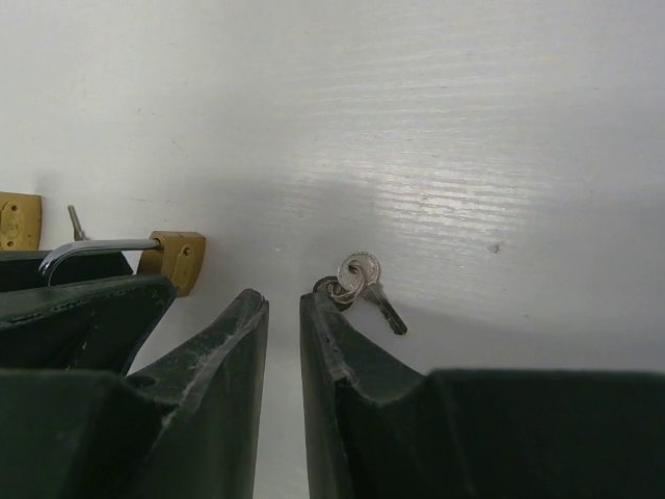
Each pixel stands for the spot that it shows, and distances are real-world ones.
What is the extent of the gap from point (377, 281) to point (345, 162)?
0.046 metres

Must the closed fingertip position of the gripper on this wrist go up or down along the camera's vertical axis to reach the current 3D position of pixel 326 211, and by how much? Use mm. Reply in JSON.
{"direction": "up", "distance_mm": 32}

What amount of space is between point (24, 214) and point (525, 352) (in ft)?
0.837

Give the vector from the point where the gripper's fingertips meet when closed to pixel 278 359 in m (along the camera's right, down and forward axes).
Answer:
(-0.005, 0.027, 0.034)

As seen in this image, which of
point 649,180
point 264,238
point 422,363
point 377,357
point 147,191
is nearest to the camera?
point 377,357

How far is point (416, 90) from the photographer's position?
160 mm

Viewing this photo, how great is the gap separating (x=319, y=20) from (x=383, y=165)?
0.064m

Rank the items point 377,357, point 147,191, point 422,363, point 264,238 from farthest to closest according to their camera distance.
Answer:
point 147,191, point 264,238, point 422,363, point 377,357

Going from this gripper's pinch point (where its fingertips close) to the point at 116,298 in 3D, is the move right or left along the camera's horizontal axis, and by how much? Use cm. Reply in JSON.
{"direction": "left", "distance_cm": 5.8}

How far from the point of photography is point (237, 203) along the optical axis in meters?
0.190

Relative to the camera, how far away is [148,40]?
20.9cm

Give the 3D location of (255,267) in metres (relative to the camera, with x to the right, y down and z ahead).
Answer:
(-0.033, 0.008, 0.187)

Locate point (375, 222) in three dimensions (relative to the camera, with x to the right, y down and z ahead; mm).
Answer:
(15, -10, 166)

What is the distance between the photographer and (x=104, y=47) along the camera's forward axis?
0.724ft

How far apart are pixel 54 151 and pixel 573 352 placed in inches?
10.36

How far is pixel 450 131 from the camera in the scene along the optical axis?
15.6 cm

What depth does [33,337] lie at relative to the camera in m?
0.122

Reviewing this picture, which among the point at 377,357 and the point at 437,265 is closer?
the point at 377,357

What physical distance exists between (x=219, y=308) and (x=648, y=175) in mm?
158

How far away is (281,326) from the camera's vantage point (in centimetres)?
18.2

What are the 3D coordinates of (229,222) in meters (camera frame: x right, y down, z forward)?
(-0.045, -0.012, 0.191)

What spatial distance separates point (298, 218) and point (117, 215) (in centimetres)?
10.4

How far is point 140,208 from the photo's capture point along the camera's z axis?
21.2cm

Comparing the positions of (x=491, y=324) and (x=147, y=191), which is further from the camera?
(x=147, y=191)

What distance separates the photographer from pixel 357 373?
0.262 ft

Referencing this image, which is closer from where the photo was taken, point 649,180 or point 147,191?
point 649,180

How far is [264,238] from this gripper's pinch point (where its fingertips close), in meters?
0.044
